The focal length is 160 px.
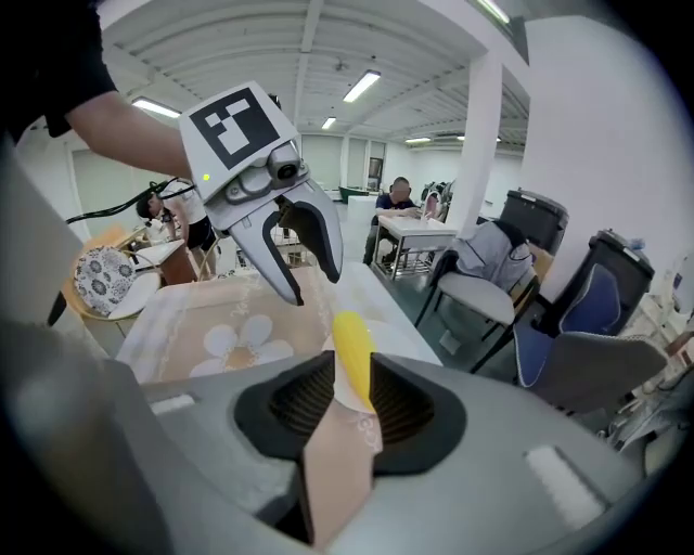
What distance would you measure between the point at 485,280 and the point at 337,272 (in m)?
1.114

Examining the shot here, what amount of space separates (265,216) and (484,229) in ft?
3.844

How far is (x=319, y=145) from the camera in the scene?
500.0cm

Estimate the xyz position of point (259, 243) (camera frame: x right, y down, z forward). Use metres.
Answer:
(-0.073, -0.022, 0.117)

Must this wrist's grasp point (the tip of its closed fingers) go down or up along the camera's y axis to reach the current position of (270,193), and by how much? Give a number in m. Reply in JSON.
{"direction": "up", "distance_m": 0.120}

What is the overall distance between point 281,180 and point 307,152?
6.669 meters

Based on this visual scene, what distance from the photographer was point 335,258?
0.162 m

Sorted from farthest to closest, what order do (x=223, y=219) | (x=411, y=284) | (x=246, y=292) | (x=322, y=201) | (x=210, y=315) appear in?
(x=411, y=284), (x=246, y=292), (x=210, y=315), (x=322, y=201), (x=223, y=219)

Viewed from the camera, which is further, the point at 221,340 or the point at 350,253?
the point at 350,253

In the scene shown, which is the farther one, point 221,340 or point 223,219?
point 221,340

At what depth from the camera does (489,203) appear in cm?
400.5

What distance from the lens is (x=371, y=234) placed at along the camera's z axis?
2080mm

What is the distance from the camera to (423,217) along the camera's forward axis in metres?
1.469

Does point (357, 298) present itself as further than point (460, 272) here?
No

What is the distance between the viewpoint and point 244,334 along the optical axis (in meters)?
0.260

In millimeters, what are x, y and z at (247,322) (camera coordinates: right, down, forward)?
(-205, 101, 281)

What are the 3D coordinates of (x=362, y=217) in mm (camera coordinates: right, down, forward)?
(278, -1413, 4106)

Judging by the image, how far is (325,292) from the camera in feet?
1.229

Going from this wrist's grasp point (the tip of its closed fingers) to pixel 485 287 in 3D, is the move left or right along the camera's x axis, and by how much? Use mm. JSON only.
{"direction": "right", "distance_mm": 791}

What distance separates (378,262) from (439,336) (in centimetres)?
134.1

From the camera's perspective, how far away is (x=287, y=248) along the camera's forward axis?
3.608 feet

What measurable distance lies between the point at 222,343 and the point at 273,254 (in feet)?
0.824

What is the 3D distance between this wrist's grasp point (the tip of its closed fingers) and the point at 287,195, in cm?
13.6

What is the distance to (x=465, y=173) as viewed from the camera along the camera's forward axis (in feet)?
4.129

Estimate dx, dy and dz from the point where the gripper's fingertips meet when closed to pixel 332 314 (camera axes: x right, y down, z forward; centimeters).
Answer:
(-3.3, 3.4, 21.3)

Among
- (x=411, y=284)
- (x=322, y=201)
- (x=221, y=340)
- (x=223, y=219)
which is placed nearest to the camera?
(x=223, y=219)

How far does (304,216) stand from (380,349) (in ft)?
0.763
